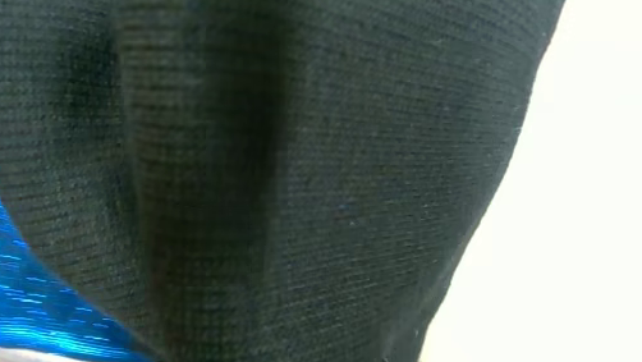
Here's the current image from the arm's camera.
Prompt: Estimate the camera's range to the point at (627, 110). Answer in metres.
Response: 0.248

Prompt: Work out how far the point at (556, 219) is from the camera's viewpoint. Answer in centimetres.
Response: 24.8

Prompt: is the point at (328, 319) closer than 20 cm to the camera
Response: Yes.

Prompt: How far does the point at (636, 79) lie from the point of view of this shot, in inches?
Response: 9.8

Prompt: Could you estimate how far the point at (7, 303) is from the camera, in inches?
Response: 8.7

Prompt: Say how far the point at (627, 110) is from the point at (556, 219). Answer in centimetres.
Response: 7.3

